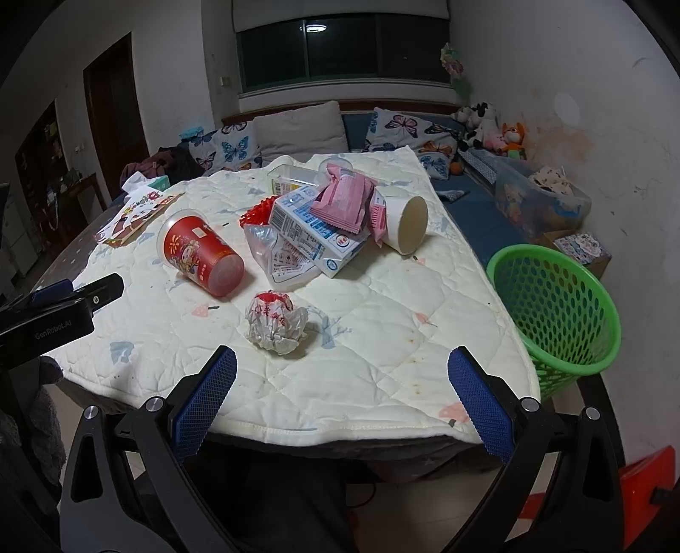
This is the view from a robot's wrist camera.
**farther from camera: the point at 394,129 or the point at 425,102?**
The point at 425,102 is more distant.

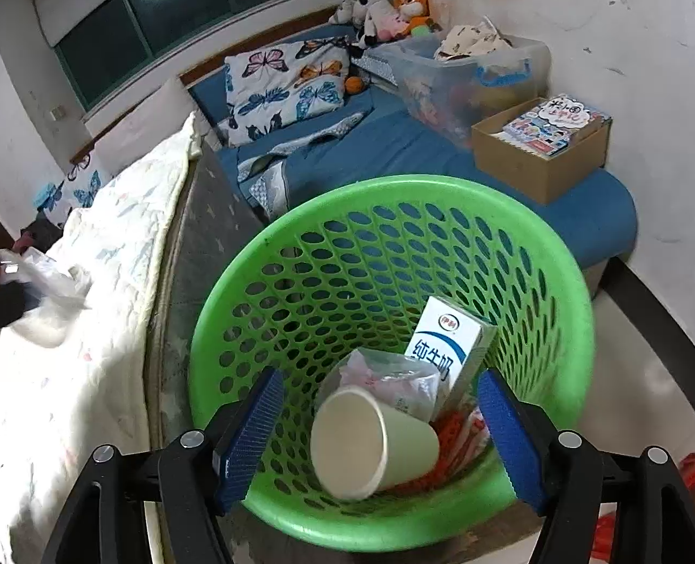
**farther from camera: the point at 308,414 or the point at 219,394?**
The point at 308,414 is more distant.

